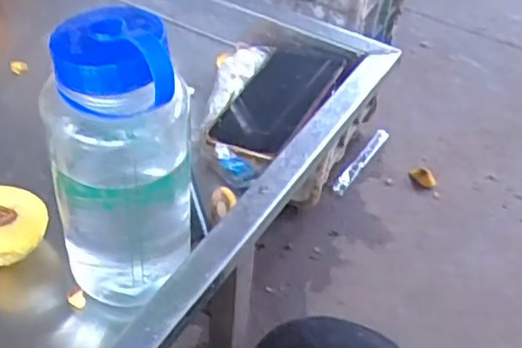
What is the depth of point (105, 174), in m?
0.399
